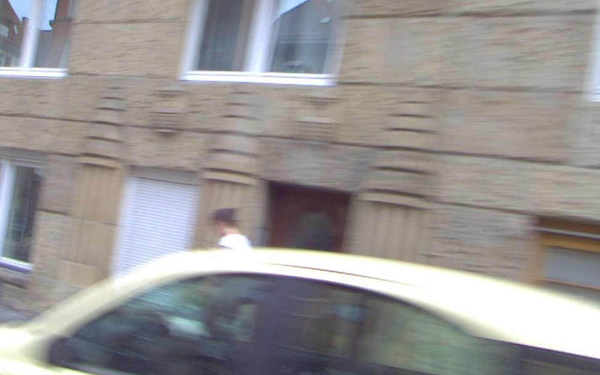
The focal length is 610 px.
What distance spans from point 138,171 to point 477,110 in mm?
4011

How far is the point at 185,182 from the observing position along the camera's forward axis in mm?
7460

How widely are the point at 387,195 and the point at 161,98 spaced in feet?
9.85

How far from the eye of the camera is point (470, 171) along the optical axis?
6199 millimetres

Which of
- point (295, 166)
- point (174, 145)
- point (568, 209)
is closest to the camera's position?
point (568, 209)

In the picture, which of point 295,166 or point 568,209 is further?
point 295,166

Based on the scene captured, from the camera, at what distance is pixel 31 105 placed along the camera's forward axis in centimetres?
832

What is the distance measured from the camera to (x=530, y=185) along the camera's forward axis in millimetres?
6025

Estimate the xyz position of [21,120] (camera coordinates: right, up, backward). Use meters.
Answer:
(-4.00, 0.96, -8.37)

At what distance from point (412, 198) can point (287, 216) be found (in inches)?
64.4

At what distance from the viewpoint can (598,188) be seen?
5.83 metres

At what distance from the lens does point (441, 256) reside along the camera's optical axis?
244 inches

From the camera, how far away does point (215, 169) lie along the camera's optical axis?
6.90 meters

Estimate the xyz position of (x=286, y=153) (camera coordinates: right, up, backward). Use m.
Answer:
(-0.17, 0.36, -6.84)

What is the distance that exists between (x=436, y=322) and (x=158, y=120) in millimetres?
5947

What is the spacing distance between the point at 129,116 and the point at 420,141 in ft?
11.9

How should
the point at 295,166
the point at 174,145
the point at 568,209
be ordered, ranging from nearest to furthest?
the point at 568,209, the point at 295,166, the point at 174,145

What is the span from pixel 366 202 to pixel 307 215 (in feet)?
3.34

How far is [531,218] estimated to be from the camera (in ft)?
19.7

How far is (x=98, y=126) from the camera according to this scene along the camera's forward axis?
763 cm

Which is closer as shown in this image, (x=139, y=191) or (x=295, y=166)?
(x=295, y=166)

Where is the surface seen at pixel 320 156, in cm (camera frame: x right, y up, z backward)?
(20, 31, -674)
